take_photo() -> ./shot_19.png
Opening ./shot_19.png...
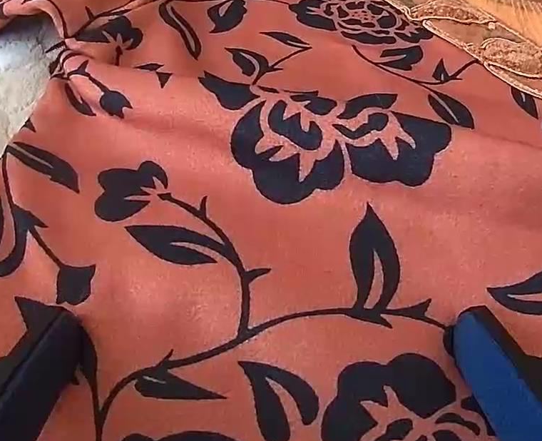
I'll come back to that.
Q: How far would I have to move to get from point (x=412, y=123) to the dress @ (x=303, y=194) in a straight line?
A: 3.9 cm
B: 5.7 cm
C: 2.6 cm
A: A
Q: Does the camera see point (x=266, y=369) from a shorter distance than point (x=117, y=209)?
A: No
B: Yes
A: B
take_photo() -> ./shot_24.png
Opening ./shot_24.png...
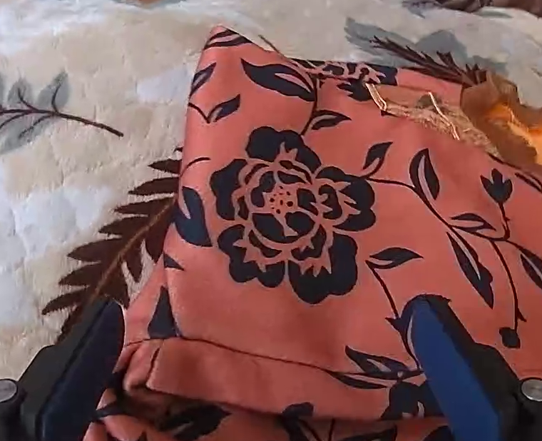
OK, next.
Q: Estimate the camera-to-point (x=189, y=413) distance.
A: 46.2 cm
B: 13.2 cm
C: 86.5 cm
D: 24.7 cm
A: B
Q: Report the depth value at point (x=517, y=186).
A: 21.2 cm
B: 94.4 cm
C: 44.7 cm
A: A
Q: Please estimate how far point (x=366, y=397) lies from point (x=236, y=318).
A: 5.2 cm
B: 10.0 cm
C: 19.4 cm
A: A
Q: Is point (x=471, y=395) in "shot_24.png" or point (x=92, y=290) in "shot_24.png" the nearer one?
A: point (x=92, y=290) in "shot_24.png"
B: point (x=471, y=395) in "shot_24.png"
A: B
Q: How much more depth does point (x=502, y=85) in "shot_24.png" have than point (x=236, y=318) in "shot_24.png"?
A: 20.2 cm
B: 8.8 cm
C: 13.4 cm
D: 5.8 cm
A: C
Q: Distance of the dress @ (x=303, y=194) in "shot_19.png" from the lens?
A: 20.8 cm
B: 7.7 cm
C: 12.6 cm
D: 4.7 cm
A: C
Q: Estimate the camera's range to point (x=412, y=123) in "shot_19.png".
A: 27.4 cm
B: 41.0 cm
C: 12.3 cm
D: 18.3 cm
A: C
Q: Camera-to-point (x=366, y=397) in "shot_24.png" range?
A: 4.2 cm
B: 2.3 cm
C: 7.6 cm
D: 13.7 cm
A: D
